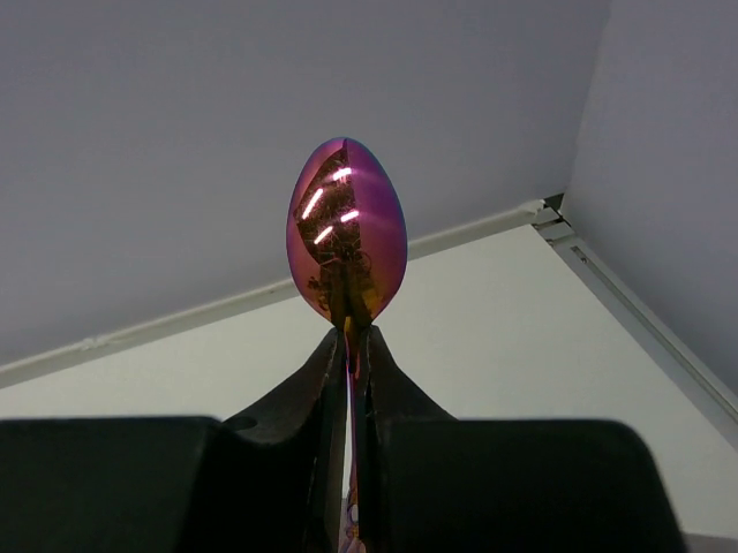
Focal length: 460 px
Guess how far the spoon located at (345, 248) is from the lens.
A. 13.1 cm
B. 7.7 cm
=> A
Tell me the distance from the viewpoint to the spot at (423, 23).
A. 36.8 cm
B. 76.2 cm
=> A
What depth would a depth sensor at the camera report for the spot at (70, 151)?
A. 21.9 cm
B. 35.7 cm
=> B
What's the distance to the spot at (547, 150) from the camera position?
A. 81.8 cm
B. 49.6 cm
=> B
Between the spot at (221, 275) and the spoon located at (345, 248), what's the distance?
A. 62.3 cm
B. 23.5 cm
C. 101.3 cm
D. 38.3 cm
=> D
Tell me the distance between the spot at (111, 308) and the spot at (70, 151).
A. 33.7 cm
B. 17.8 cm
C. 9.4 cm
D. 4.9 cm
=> B
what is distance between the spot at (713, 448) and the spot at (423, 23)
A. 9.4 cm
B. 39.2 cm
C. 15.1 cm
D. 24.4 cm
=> B
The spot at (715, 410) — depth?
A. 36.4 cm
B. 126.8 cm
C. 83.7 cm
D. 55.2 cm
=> A
